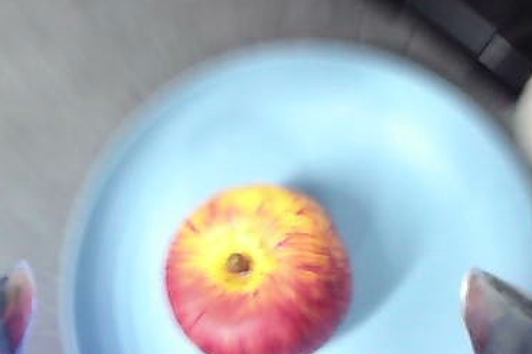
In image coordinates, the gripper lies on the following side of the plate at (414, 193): left.
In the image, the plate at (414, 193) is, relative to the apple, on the right.
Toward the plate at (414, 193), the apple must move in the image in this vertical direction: up.
